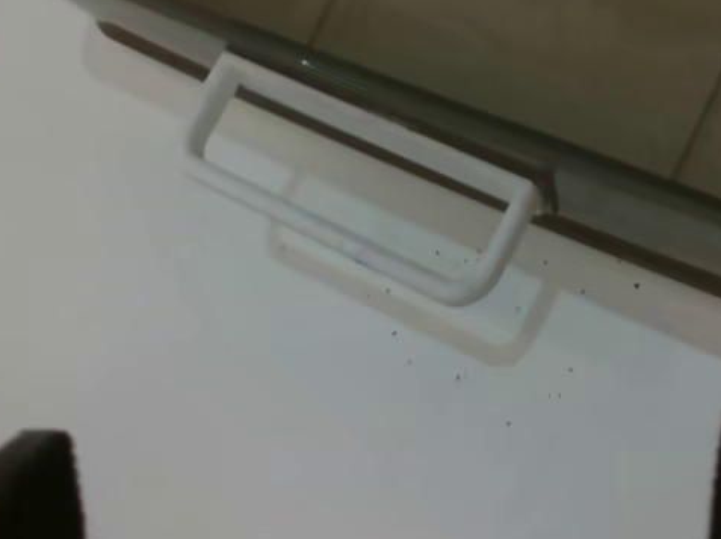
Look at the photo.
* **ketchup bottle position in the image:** Not in this picture.
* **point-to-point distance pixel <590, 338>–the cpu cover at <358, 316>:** Not found.
* **drawer position in the image:** <564, 8>
